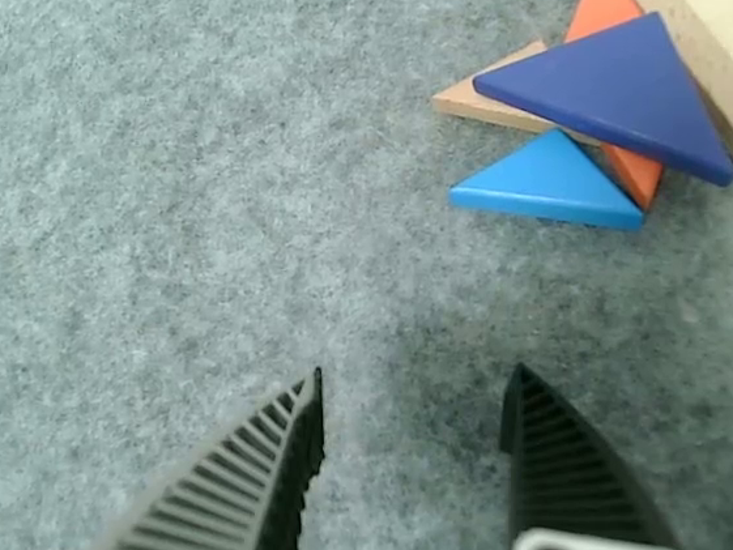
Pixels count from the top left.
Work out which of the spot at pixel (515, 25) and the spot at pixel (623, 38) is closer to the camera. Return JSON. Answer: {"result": "spot at pixel (623, 38)"}
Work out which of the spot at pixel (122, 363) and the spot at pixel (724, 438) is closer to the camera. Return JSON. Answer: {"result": "spot at pixel (724, 438)"}
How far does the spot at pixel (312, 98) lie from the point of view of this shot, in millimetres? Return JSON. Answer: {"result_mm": 178}
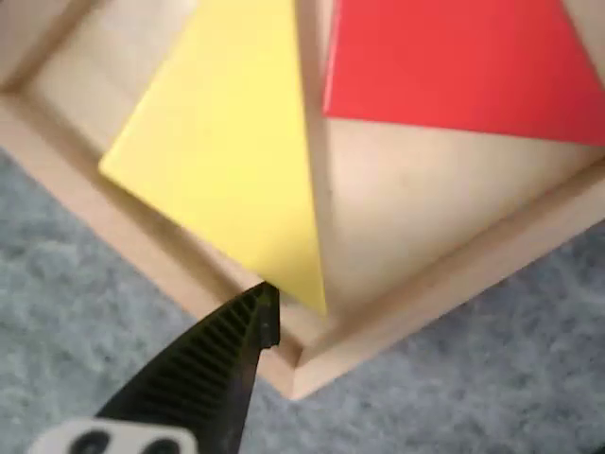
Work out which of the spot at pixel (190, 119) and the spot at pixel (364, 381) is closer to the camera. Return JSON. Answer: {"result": "spot at pixel (190, 119)"}
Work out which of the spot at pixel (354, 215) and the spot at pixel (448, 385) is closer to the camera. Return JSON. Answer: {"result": "spot at pixel (354, 215)"}
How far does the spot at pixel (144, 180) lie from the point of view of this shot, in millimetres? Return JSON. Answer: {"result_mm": 109}
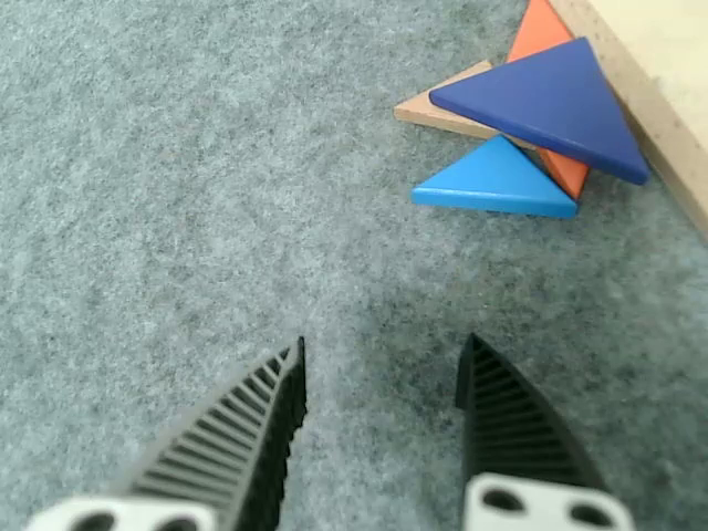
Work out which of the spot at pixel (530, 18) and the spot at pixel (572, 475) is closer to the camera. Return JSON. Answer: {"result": "spot at pixel (572, 475)"}
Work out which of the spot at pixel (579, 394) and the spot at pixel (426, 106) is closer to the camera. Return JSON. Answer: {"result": "spot at pixel (579, 394)"}
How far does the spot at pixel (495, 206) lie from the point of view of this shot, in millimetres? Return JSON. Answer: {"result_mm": 140}
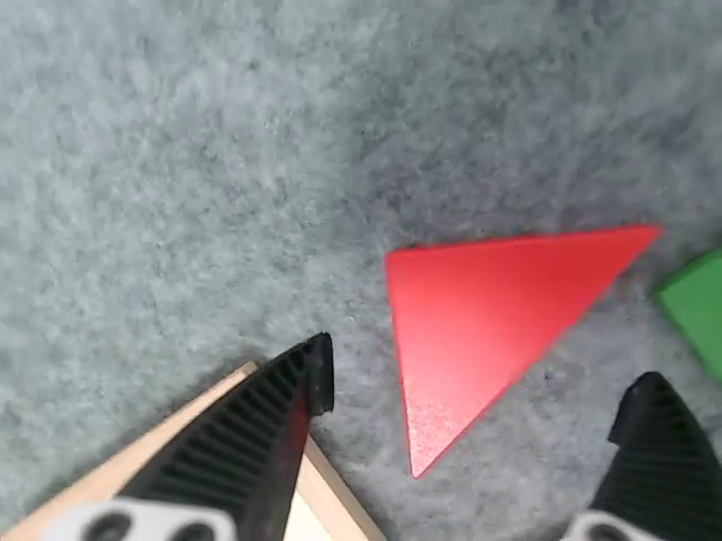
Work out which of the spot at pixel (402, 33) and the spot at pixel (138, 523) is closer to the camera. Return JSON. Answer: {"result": "spot at pixel (138, 523)"}
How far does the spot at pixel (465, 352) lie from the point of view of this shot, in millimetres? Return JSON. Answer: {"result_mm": 138}
